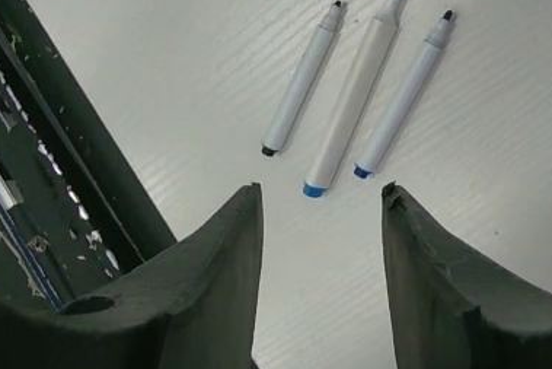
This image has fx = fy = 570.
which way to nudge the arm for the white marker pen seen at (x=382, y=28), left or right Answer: right
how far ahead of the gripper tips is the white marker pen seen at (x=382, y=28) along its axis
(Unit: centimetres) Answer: 12 centimetres
